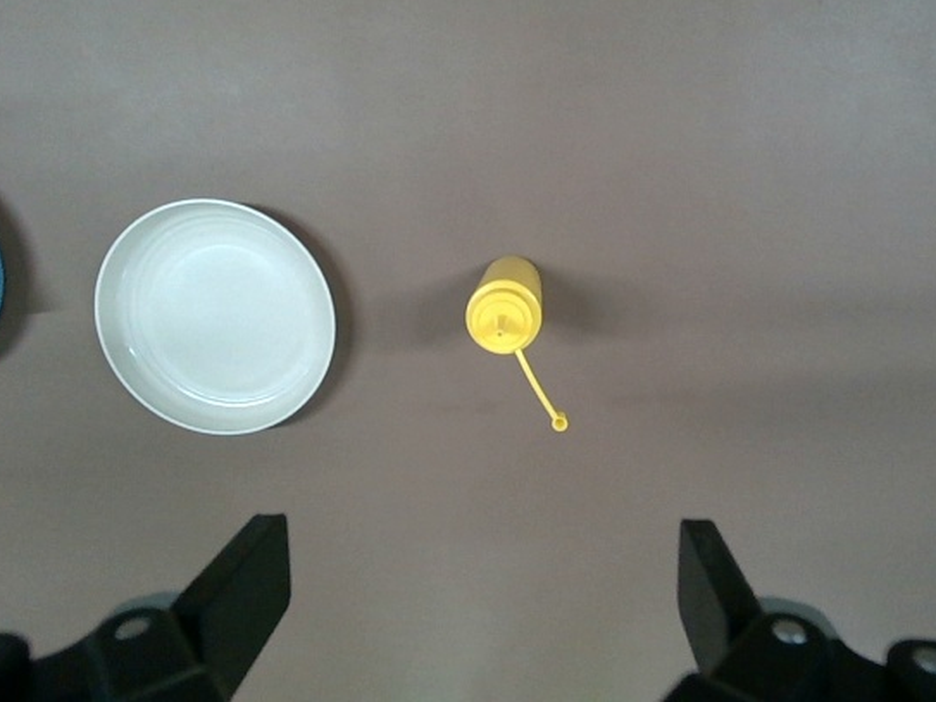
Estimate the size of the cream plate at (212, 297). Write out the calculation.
True size ≈ 19.7 cm
Opposite edges: (95, 317), (333, 317)
Size in the image = 333 - 95 = 238 px
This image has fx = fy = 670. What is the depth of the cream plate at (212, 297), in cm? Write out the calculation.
Distance from the camera = focal length * true size / size in the image = 670 * 19.7 / 238 = 55.5 cm
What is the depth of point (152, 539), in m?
0.608
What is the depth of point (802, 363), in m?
0.565
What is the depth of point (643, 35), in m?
0.518
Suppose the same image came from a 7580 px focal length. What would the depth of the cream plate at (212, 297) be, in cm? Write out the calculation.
Distance from the camera = focal length * true size / size in the image = 7580 * 19.7 / 238 = 627.4 cm
